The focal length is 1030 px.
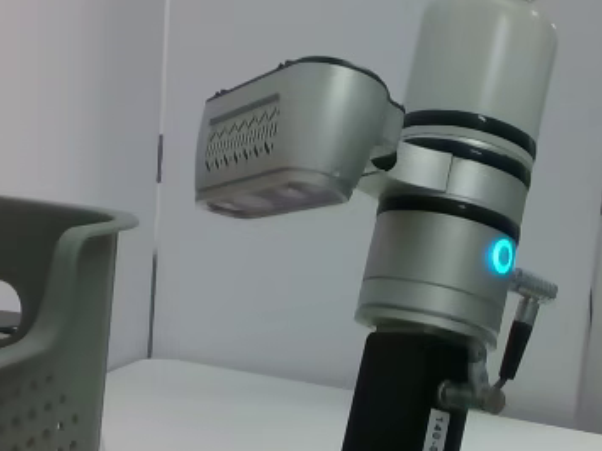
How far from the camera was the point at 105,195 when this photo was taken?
34.62 inches

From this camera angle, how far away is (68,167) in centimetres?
82.1

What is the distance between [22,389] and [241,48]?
0.614m

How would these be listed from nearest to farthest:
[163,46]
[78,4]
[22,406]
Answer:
[22,406]
[78,4]
[163,46]

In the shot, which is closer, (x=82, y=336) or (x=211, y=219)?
(x=82, y=336)

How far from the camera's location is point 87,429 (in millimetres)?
402

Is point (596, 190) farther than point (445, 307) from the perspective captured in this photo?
Yes

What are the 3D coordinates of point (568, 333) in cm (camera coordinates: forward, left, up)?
(86.9, -22.8, -9.2)

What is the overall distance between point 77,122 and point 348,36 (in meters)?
0.242

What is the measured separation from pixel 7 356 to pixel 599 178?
62.7 cm

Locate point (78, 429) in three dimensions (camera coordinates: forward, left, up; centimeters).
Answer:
(39.4, 8.5, -7.8)

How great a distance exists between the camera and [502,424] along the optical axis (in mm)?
839

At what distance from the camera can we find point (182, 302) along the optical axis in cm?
96.8

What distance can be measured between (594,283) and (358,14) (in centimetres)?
30.5

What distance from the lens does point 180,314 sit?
970mm

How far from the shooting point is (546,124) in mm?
857

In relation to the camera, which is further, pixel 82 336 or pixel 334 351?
pixel 334 351

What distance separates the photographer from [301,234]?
0.927m

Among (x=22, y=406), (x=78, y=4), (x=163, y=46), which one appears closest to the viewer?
(x=22, y=406)

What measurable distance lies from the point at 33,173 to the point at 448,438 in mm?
484

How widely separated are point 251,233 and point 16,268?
49.5 cm

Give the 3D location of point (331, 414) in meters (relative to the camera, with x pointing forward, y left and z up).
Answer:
(0.829, -0.025, -0.153)

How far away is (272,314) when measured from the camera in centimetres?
94.3
